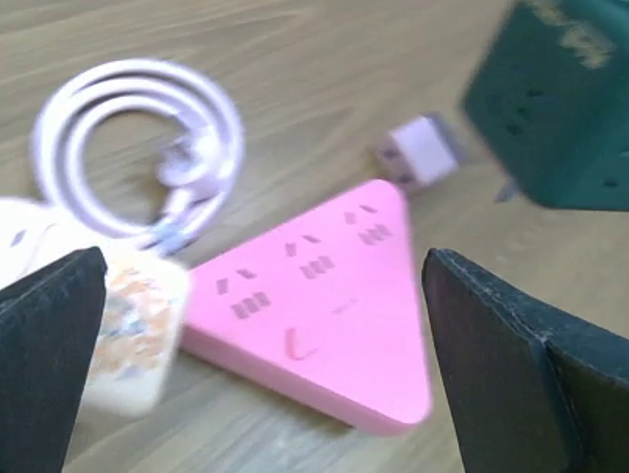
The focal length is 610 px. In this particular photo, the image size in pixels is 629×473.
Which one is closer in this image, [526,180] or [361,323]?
[526,180]

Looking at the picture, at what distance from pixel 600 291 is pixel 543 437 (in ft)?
1.34

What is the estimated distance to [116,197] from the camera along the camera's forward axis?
0.30 m

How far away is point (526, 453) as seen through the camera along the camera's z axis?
0.307 ft

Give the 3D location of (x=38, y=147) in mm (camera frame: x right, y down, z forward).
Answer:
(-132, -42, 283)

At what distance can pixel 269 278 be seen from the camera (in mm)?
294

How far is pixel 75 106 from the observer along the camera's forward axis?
29.7 cm

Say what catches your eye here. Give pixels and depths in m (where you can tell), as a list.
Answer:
- coiled white cable (138,147)
- strip (141,77): 0.326 m
- printed white adapter (138,319): 0.206 m

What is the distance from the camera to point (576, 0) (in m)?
0.17

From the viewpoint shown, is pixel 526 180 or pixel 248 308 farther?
pixel 248 308

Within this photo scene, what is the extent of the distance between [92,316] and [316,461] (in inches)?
7.94

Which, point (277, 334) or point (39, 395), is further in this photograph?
point (277, 334)

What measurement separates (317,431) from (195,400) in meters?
0.07

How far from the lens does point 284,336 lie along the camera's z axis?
11.18 inches

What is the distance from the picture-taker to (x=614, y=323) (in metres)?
0.45

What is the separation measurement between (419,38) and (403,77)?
0.138ft

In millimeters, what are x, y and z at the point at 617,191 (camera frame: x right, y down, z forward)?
(90, -14, 184)

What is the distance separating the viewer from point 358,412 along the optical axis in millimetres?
290
